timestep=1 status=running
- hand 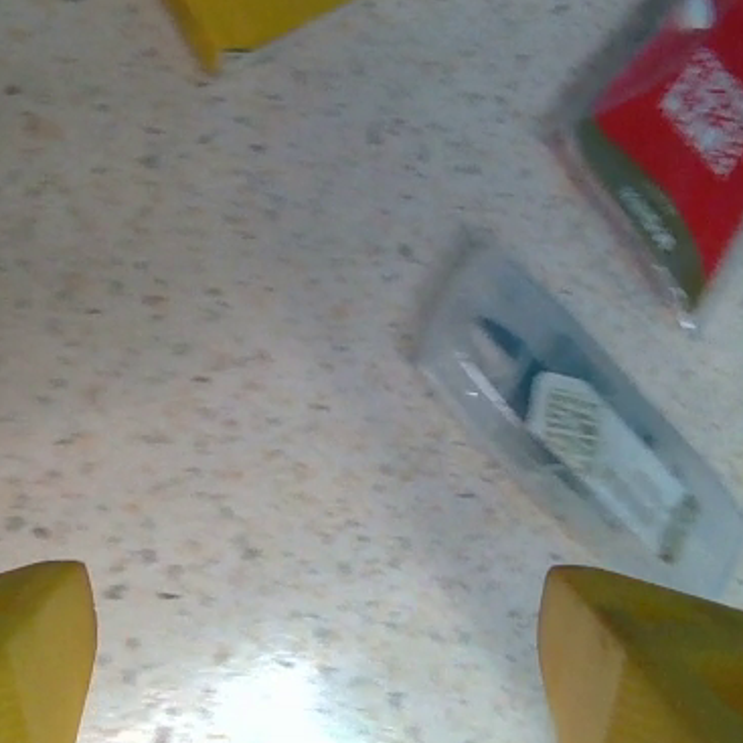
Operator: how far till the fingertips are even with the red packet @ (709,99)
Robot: 20.5 cm
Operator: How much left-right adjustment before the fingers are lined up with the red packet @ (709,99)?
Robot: right: 13.2 cm
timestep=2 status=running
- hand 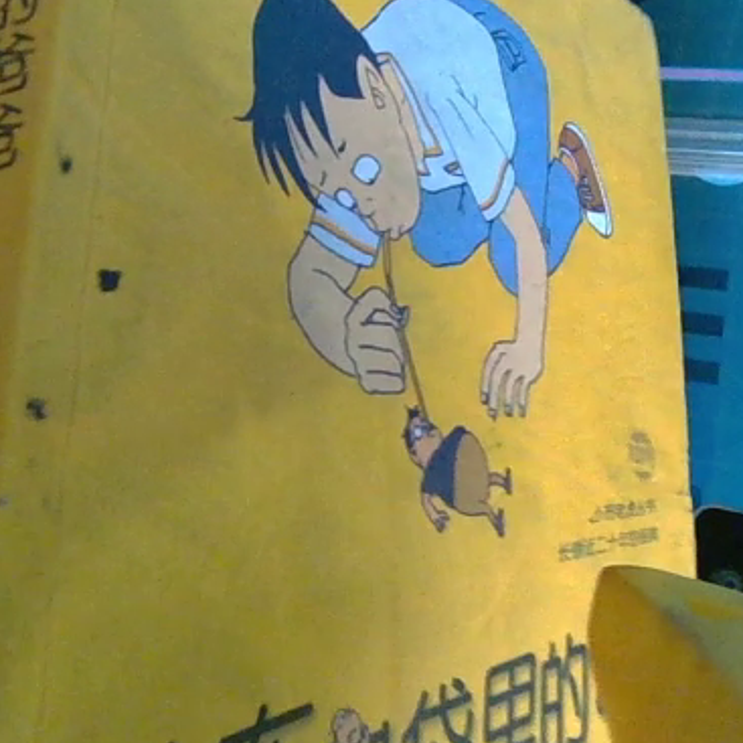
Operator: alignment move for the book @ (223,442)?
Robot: left: 0.9 cm / up: 2.7 cm
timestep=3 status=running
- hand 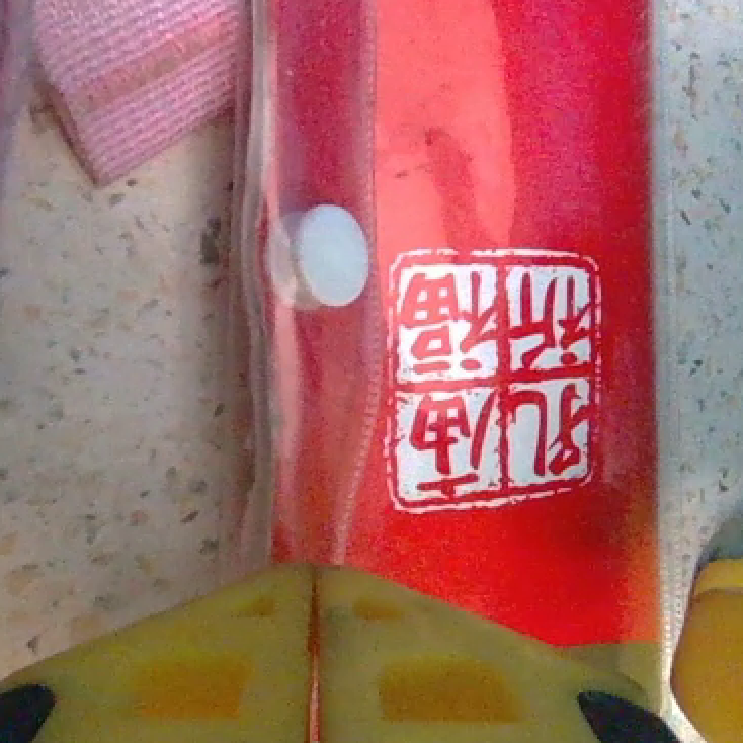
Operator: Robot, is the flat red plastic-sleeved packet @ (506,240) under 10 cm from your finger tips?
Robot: yes
